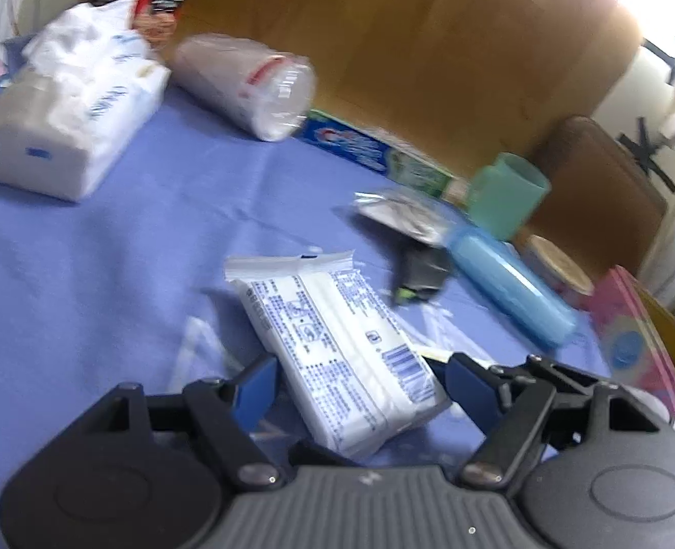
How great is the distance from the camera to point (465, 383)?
0.126m

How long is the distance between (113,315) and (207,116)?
25.8 centimetres

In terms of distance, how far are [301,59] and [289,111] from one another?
56 millimetres

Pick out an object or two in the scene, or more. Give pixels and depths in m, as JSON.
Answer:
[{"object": "blue cloth", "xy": [80, 279], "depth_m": 0.152}, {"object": "pink-yellow packet", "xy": [650, 344], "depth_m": 0.294}, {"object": "large white tissue pack", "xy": [70, 126], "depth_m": 0.153}, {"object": "blue tube", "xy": [509, 289], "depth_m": 0.310}, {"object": "green cup", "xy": [506, 194], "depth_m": 0.446}, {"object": "toothpaste box", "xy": [375, 156], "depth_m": 0.437}]

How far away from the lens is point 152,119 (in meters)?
0.289

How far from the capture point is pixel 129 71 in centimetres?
21.2

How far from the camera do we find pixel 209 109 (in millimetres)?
353

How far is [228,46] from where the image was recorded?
1.070 feet

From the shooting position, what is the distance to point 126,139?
0.228m

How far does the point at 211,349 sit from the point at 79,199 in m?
0.120

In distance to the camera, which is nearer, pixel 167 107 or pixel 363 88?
pixel 167 107

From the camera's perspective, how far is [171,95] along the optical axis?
34.1cm

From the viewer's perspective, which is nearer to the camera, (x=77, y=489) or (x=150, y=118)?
(x=77, y=489)

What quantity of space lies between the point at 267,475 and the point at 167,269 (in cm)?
14.8

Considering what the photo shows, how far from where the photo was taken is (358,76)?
1.500 ft

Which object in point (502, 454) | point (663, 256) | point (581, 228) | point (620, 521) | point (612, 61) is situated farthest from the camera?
point (663, 256)

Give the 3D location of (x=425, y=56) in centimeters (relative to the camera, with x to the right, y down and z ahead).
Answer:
(11.0, -28.8, 43.5)

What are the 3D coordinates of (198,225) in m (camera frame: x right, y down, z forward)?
(-0.084, -0.029, 0.219)
